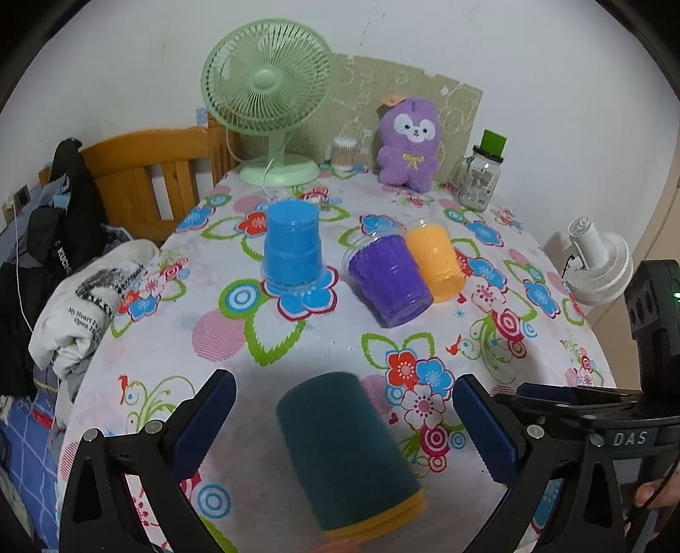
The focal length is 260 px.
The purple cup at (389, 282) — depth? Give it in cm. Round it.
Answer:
24 cm
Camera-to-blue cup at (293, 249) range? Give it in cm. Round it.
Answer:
25 cm
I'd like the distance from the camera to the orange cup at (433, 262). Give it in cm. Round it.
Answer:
27 cm
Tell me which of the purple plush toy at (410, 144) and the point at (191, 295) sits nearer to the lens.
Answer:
the point at (191, 295)
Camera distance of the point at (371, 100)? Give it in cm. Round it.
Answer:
48 cm
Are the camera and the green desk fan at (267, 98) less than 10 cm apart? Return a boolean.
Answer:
false
